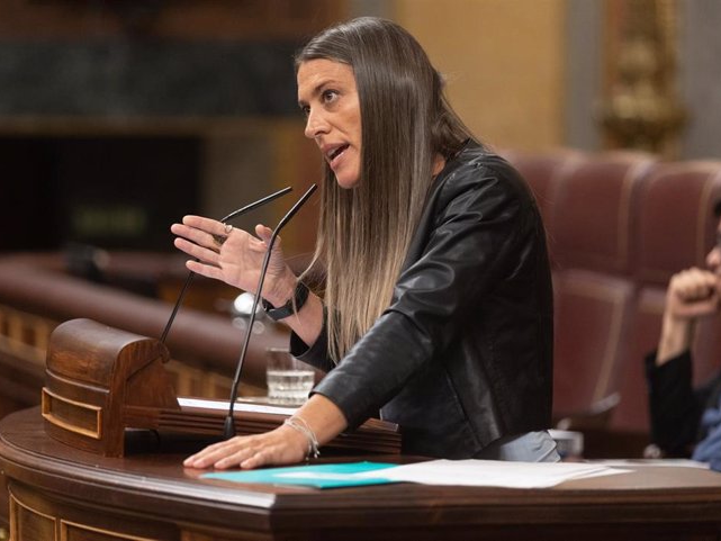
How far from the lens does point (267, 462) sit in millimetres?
3891

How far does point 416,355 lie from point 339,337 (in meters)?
0.63

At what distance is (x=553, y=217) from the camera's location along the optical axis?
11.3 m

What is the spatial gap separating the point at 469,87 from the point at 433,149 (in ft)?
39.8

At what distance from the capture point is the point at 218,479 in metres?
3.70

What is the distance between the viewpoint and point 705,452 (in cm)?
742

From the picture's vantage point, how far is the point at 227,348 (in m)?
7.31

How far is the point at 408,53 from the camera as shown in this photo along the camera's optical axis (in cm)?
444

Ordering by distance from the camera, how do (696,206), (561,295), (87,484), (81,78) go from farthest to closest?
(81,78)
(561,295)
(696,206)
(87,484)

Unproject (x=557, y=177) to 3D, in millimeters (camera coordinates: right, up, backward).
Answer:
(703, 334, -11483)

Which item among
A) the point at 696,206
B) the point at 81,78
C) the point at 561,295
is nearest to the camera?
the point at 696,206

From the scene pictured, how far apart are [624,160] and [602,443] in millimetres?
2385

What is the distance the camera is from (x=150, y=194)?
17.7 m

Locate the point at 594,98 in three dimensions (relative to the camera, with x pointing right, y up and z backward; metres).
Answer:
(1.20, 0.88, -16.51)

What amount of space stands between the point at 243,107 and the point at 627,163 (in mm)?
5923

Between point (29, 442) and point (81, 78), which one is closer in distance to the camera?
point (29, 442)

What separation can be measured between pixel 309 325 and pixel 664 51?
11485 mm

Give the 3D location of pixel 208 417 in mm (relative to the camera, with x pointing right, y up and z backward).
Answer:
(-200, -194, -4239)

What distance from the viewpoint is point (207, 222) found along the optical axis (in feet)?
14.6

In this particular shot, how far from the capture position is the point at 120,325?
27.0 ft

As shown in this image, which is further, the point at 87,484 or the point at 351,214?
the point at 351,214

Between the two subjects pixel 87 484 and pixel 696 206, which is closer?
pixel 87 484

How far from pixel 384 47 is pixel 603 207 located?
627 cm
